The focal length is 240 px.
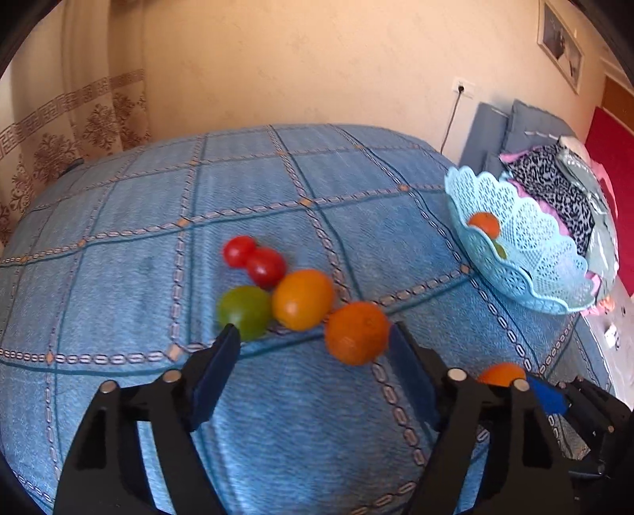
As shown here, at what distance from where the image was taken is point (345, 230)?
225mm

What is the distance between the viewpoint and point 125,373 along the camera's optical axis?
0.372 ft

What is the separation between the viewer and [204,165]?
0.287 meters

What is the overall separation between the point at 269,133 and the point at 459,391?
1.465ft

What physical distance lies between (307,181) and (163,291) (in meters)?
0.195

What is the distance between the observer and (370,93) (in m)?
0.903

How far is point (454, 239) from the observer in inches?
9.12

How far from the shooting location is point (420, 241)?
22.4 centimetres

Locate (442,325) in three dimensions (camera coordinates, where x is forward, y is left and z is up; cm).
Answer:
(16.6, -9.9, -4.9)

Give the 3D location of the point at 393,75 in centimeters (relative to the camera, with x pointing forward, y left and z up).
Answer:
(84.4, -36.8, 86.7)

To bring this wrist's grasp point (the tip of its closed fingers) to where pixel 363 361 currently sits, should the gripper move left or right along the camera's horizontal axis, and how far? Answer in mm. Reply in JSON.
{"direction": "right", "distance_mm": 29}

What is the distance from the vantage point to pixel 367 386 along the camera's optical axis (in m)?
0.135

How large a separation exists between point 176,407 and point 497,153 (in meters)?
1.694

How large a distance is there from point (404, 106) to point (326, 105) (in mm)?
410

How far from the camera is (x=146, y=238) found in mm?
193

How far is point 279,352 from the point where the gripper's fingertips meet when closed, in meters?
0.034

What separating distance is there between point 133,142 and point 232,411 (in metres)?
1.079

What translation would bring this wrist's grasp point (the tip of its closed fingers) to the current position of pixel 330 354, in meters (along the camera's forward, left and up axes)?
(0.017, -0.011, -0.024)

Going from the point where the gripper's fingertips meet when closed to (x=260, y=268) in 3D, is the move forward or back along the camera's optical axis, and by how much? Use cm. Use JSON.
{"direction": "forward", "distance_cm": 3.4}

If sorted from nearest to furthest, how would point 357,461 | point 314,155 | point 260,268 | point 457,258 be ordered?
point 357,461, point 260,268, point 457,258, point 314,155

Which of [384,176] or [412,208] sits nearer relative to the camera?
[412,208]

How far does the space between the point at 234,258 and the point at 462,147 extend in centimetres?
159.4

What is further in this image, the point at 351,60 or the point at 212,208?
the point at 351,60

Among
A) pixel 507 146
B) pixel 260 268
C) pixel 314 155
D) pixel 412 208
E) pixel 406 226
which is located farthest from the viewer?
pixel 507 146

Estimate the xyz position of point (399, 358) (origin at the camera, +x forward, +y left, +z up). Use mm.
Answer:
(93, -36, -41)

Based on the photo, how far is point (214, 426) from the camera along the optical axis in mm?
107
